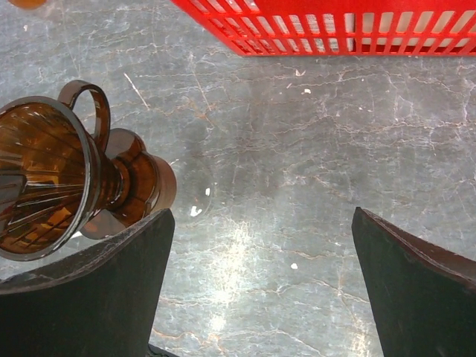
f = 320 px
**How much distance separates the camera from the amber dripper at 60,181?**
0.256 m

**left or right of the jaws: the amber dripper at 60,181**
left

